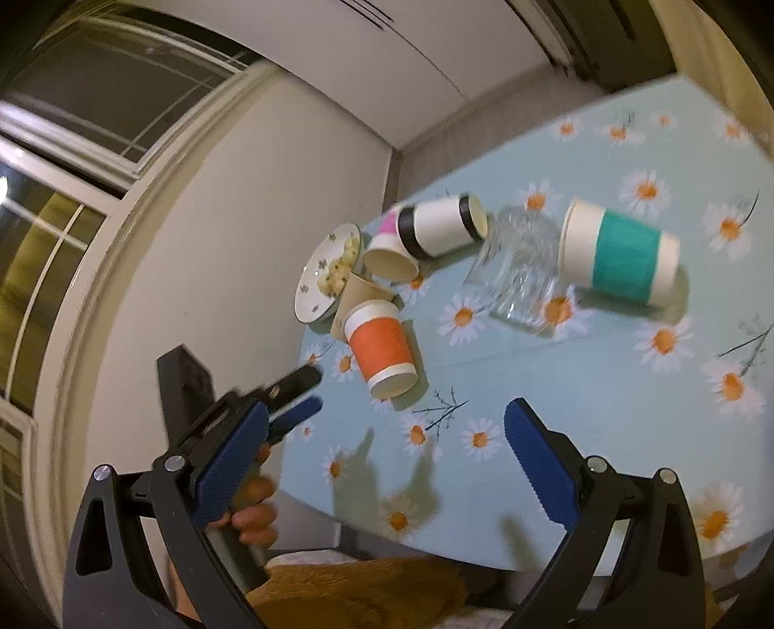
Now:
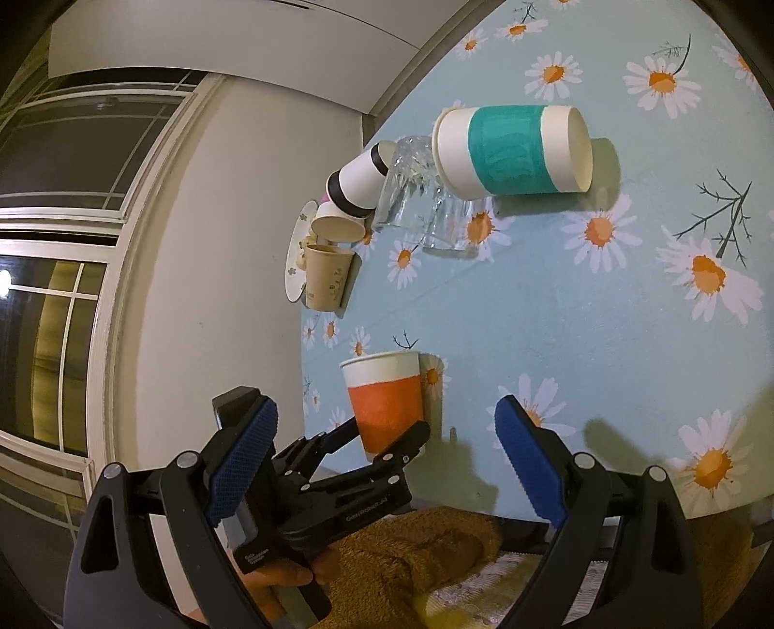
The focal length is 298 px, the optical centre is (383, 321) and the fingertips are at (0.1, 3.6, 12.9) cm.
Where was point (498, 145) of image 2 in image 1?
[621, 252]
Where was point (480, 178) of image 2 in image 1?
[593, 273]
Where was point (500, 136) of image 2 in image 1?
[625, 245]
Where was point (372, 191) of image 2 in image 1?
[444, 239]
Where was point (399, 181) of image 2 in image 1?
[503, 247]
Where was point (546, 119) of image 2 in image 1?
[664, 243]
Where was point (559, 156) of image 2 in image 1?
[666, 277]
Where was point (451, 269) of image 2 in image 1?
[521, 341]
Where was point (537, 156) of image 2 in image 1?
[649, 271]
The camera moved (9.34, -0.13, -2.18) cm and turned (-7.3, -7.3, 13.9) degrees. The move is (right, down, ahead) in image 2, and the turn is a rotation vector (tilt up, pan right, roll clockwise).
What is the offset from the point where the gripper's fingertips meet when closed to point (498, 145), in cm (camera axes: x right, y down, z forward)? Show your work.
Match in image 1: (621, 252)
Lens distortion: too large to triangulate
Depth ≈ 14.0 cm
Right of the camera ≈ 6.6 cm
Down from the camera ≈ -10.1 cm
Offset = (right, down, depth) − fingertips = (6.6, -10.1, 14.0) − (0.1, 3.6, 12.9) = (6.5, -13.7, 1.1) cm
Between the fingers? no
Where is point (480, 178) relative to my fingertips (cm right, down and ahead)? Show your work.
Match in image 1: (593, 273)
Lens distortion: too large to triangulate
Depth ≈ 16.5 cm
Right of the camera ≈ 6.1 cm
Down from the camera ≈ -9.0 cm
Offset = (right, down, depth) − fingertips = (6.1, -9.0, 16.5) − (0.1, 3.6, 12.9) = (6.0, -12.6, 3.6) cm
Between the fingers? no
